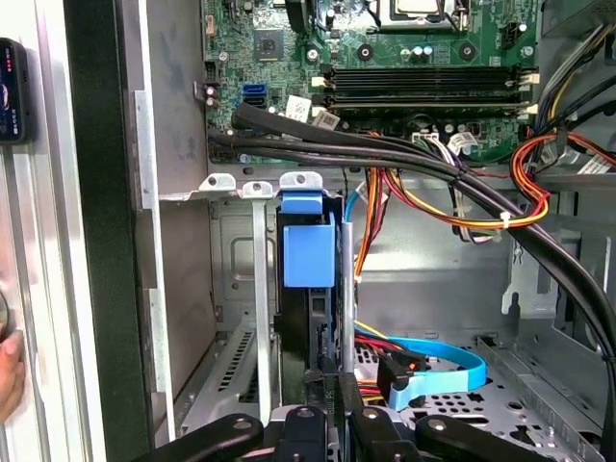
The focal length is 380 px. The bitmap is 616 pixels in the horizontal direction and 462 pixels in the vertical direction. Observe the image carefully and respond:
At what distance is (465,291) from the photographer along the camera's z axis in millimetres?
318

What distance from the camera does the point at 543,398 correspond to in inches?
8.69

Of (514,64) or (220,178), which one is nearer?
(220,178)

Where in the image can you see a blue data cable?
(447, 382)

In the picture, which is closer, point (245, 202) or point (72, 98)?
point (72, 98)

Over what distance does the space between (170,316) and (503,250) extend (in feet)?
0.856

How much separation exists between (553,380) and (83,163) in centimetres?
30.5

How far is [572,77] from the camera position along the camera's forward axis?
27.3 cm

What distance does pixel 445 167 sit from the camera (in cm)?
22.9

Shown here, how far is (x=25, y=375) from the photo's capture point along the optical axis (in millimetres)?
337

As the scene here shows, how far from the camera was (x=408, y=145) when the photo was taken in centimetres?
23.2

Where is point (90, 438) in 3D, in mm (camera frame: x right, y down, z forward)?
(-199, 185, 344)

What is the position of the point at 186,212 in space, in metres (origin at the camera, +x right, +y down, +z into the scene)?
(-0.081, -0.016, 0.254)

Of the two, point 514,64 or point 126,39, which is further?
point 514,64

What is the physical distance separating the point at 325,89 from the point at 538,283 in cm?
20.0

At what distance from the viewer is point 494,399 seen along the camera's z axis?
0.236m

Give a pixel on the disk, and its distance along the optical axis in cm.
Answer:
(310, 252), 15.7 cm

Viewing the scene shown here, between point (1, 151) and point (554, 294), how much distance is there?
44.0 cm

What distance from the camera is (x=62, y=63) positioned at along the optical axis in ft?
0.992
